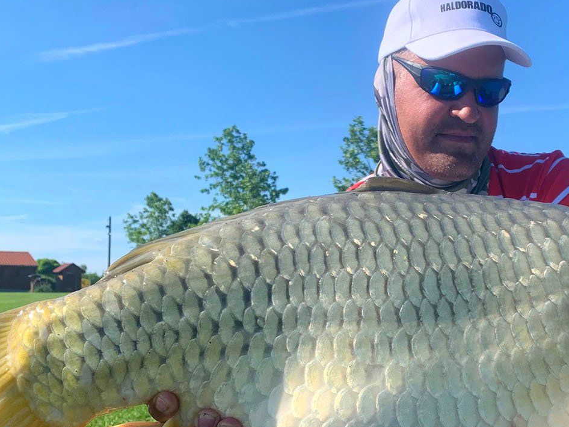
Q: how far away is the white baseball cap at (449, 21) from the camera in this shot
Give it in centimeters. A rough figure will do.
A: 143 cm
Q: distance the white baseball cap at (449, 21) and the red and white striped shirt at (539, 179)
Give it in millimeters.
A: 265 mm
